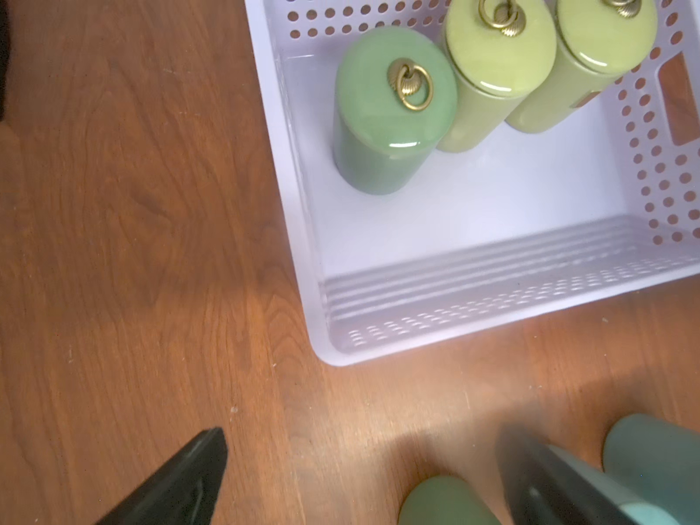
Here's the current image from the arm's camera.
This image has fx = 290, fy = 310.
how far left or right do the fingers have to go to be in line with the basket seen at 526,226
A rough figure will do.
right 6 inches
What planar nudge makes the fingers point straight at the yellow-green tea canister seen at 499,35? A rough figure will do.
right 3 inches, then up 5 inches
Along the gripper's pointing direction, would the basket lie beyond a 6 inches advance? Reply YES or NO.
YES
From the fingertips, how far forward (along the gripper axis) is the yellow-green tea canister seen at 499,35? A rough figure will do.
around 7 inches
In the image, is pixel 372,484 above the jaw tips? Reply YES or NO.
NO
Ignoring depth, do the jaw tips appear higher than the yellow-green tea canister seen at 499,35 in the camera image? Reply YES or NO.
NO
